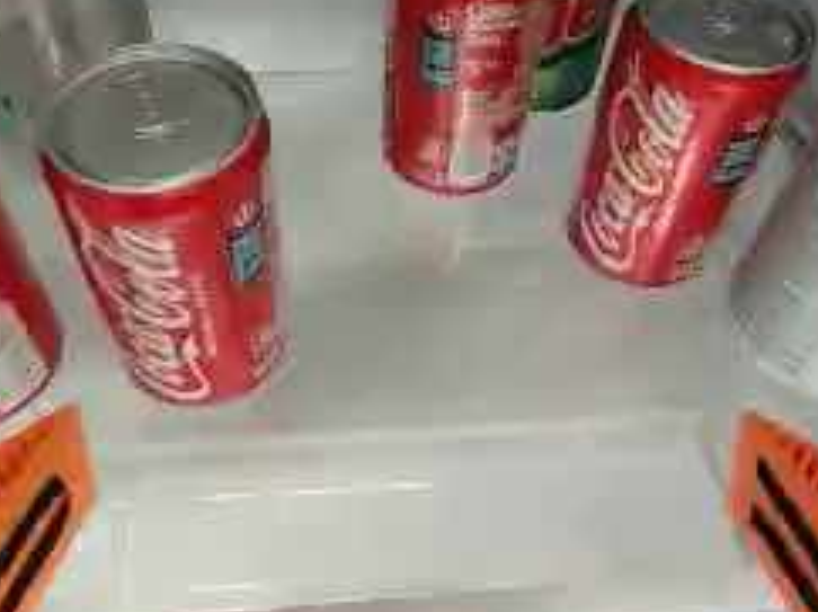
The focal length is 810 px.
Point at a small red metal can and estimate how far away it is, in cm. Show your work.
Pixel: (711, 49)
Endpoints: (602, 86), (751, 160)
Size in the image = √((751 − 602)² + (160 − 86)²) = 166 px
True size ≈ 5.1 cm
Distance = focal length × true size / size in the image = 810 × 5.1 / 166 = 24.9 cm
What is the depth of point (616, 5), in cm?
35.6
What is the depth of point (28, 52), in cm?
26.2
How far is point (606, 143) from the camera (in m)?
0.269
